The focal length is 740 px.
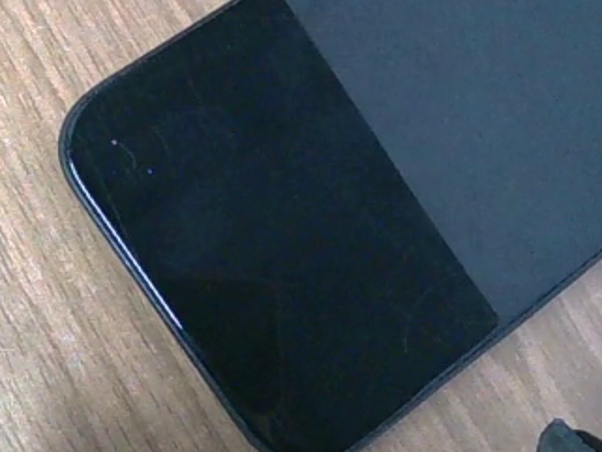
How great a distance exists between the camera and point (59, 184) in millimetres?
119

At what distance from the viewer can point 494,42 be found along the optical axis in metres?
0.128

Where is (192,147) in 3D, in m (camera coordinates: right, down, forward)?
(-0.017, -0.013, 0.117)

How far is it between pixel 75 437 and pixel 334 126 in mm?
65

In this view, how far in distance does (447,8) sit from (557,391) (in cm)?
6.9

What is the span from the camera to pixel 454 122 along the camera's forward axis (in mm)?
125

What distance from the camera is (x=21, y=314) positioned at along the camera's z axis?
11.4cm

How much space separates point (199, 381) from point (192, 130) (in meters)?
0.040

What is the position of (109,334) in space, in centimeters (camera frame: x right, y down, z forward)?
(-3.1, 1.7, 11.6)

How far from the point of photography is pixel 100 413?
0.114m

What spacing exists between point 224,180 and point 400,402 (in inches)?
1.75

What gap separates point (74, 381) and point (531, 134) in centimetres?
8.6

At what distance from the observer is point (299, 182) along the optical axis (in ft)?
0.389

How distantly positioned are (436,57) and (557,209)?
0.033 meters

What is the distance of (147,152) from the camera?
4.54 inches

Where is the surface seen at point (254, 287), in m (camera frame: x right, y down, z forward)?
(-0.007, 0.010, 0.115)

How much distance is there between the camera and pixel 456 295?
120 millimetres

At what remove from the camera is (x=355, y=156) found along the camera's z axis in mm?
121
